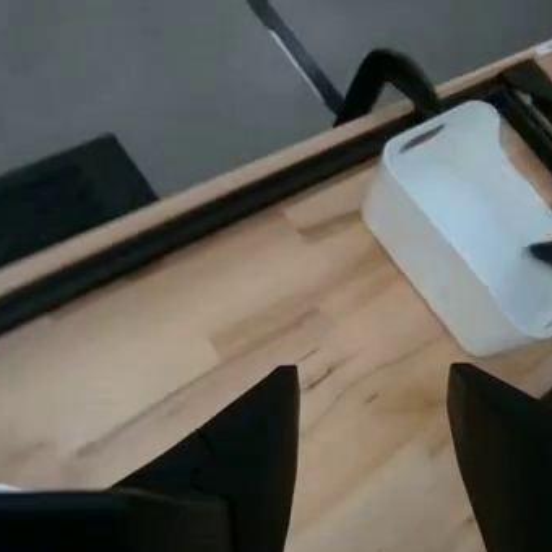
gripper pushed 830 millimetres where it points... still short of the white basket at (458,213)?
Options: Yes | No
No
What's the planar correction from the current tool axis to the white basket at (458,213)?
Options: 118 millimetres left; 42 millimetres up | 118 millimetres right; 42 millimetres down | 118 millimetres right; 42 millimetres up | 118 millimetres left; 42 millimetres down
118 millimetres right; 42 millimetres down
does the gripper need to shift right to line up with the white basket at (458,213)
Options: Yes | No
Yes
